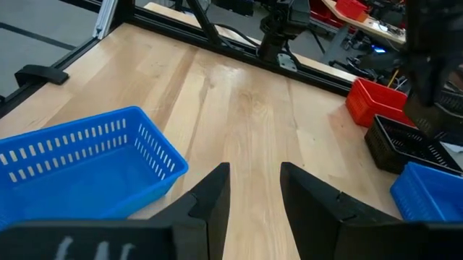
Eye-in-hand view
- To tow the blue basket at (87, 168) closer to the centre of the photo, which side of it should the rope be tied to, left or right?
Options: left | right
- right
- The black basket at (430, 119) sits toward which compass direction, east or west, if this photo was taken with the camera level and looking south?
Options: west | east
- west
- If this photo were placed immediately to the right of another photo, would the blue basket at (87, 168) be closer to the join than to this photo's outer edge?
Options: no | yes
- yes
